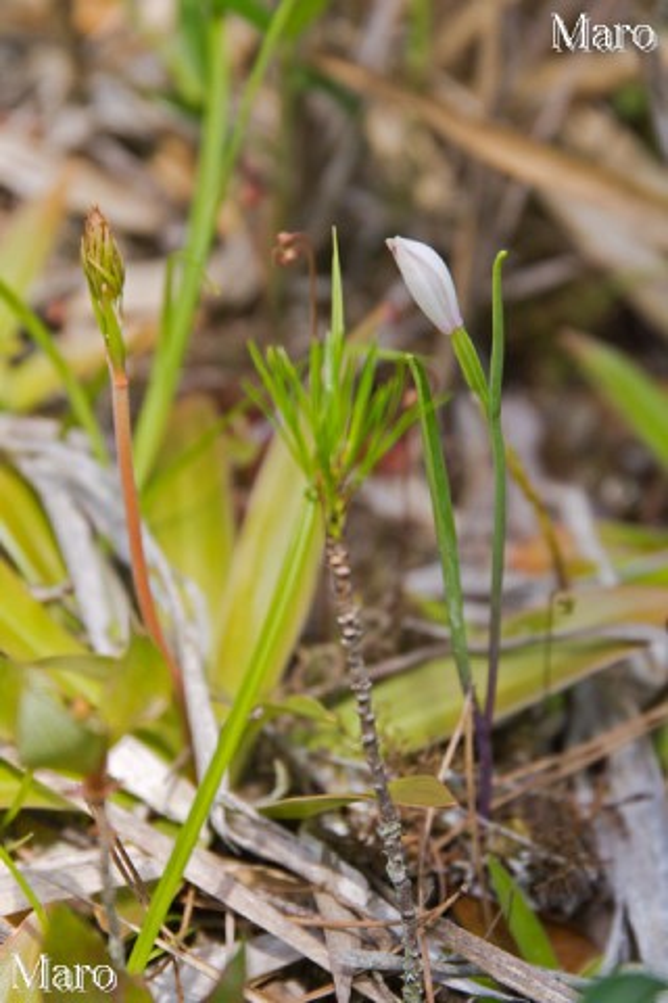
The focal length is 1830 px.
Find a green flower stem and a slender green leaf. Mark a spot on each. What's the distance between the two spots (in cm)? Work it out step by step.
Green flower stem: at (497, 519), depth ≈ 31.0 cm
Slender green leaf: at (228, 734), depth ≈ 30.0 cm
Gap across the image ≈ 5.7 cm
Depth gap = 31.0 - 30.0 = 1.0 cm
Straight-line distance = sqrt(gap across the image^2 + depth gap^2) = sqrt(5.7^2 + 1.0^2) = 5.8 cm
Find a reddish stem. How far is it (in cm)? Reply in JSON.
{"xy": [134, 533], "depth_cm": 31.6}
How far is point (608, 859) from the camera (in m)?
0.355
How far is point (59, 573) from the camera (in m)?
0.385
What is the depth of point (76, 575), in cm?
37.5
